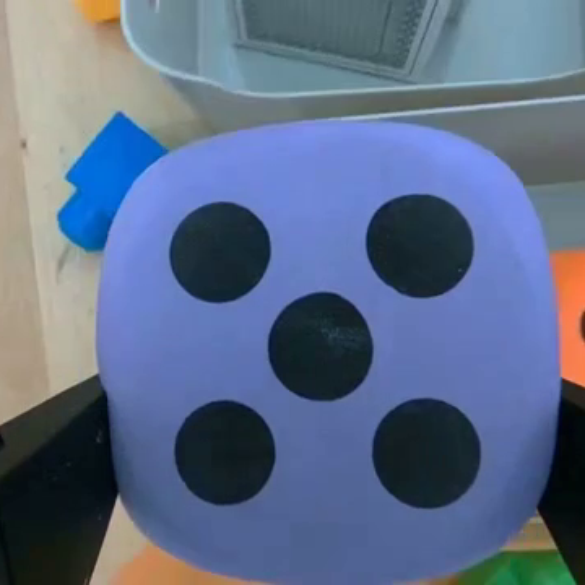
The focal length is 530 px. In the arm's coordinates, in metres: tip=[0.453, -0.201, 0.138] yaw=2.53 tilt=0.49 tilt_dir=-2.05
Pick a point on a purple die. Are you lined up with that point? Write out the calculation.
Purple die: pixel (330, 346)
Spot straight below the gripper: (315, 385)
Offset right in the picture ~ 0.002 m
Offset up in the picture ~ 0.008 m
Picture right, in the arm's axes = (cos(yaw), sin(yaw)) = (cos(2.53), sin(2.53)) = (-0.819, 0.574)
Picture up, in the arm's axes = (-sin(yaw), cos(yaw)) = (-0.574, -0.819)
Move = offset right * picture right + offset up * picture up = 0.002 * (-0.819, 0.574) + 0.008 * (-0.574, -0.819) = (-0.006, -0.005) m
Target = tip + move = (0.453, -0.201) + (-0.006, -0.005) = (0.447, -0.206) m
Distance to move = sqrt((-0.006)**2 + (-0.005)**2) = 0.008 m
Lined up (within 0.02 m)? 0.008 < 0.02, so yes
